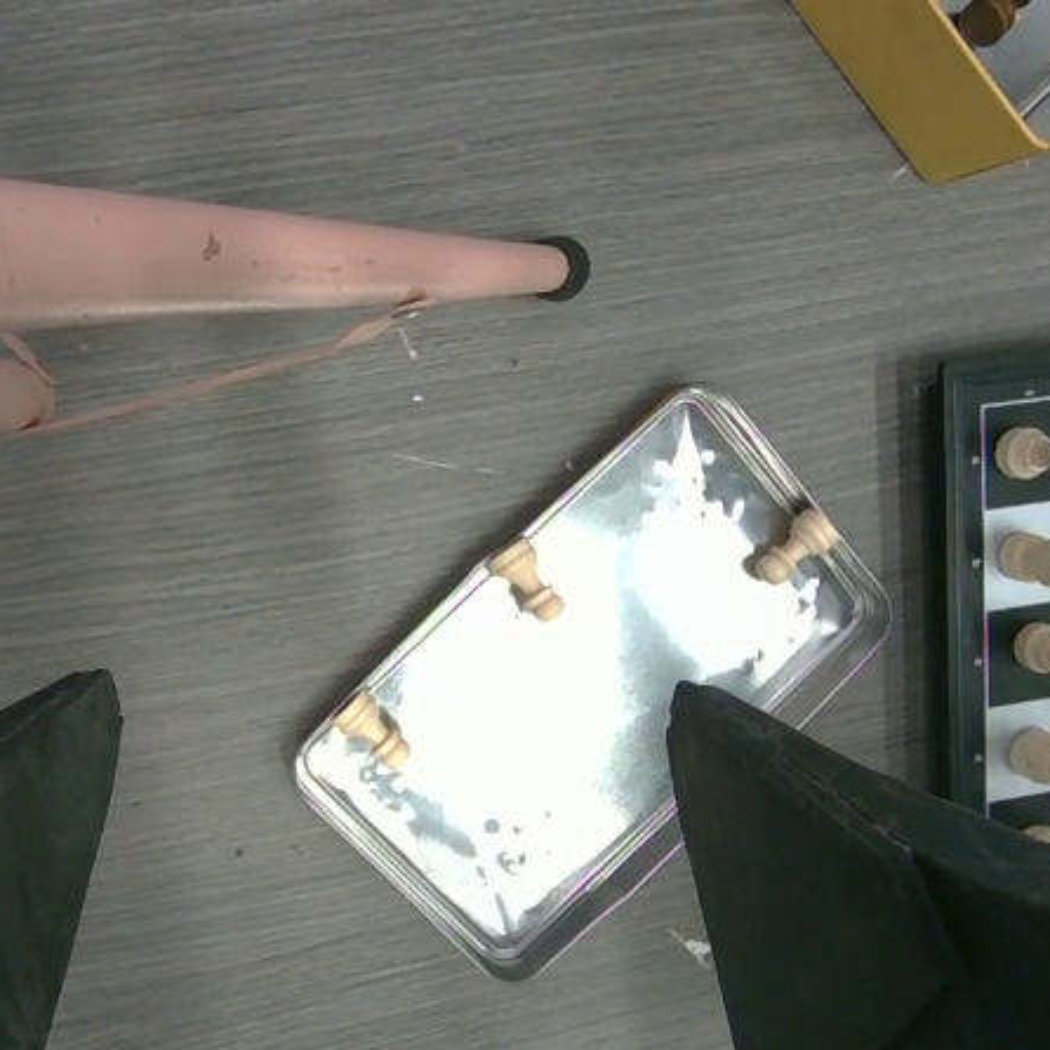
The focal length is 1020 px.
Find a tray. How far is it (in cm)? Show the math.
Location: (514, 822)
Edges: (398, 885), (797, 486)
Apparent span = √((797 - 398)² + (885 - 486)²) = 564 px
Actual span ≈ 19.6 cm
Distance from the camera = focal length · actual span / apparent span = 1020 · 19.6 / 564 = 35.4 cm
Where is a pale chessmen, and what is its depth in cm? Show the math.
Location: (514, 563)
Edges: (505, 549), (544, 620)
Apparent span = √((544 - 505)² + (620 - 549)²) = 81 px
Actual span ≈ 2.6 cm
Distance from the camera = focal length · actual span / apparent span = 1020 · 2.6 / 81 = 32.7 cm
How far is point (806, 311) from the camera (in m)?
0.347
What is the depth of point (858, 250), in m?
0.346
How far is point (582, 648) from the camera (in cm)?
35.3
